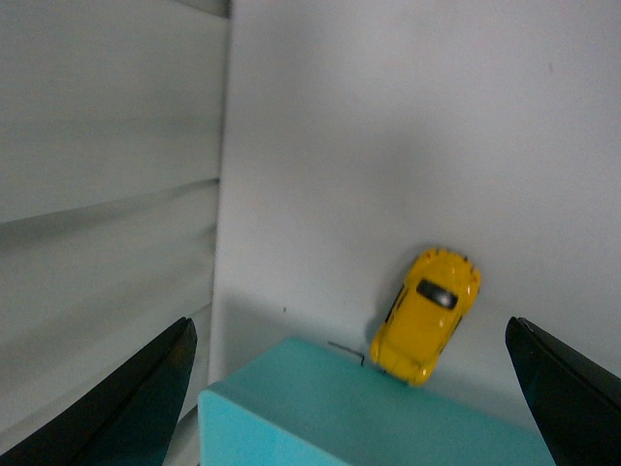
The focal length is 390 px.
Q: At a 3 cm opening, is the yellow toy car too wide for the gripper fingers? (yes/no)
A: Yes.
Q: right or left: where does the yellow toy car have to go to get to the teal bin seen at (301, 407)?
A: Left.
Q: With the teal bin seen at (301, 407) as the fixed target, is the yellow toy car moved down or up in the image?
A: Down.
